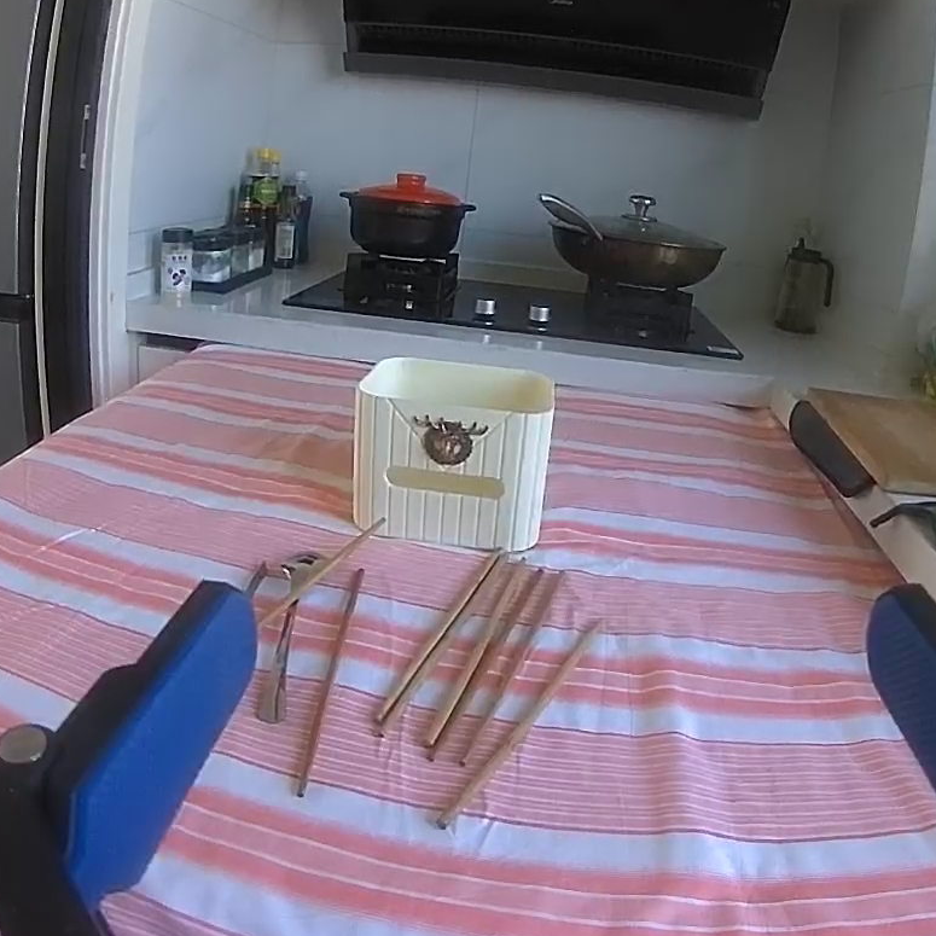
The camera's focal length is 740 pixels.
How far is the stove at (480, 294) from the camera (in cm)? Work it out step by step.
True size: about 71.7 cm
Edge pixels: (333, 276), (712, 323)
Apparent size = sqrt((712 - 333)^2 + (323 - 276)^2) = 382 px
Depth = focal length * true size / apparent size = 740 * 71.7 / 382 = 138.9 cm
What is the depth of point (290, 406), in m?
0.865
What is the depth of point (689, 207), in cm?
159.7
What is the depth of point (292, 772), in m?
0.336
